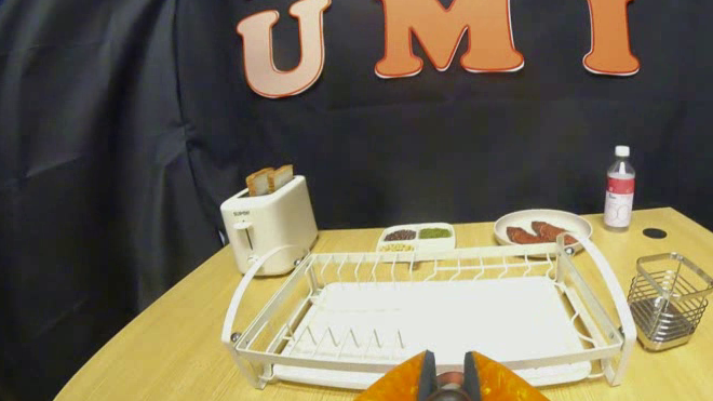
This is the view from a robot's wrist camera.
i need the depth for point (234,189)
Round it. 0.97 metres
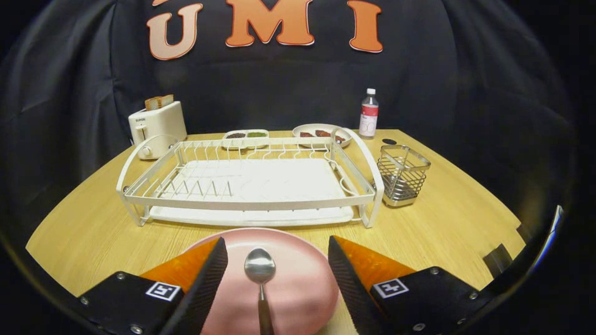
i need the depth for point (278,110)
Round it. 0.77 metres
